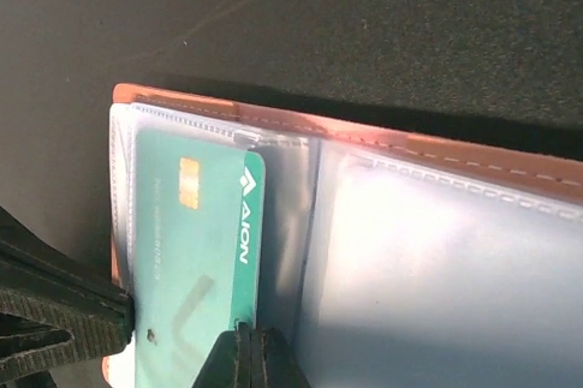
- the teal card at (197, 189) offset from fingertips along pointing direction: 1.0 in
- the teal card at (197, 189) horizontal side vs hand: left
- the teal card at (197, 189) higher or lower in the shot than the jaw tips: higher
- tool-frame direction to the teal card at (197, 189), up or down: up
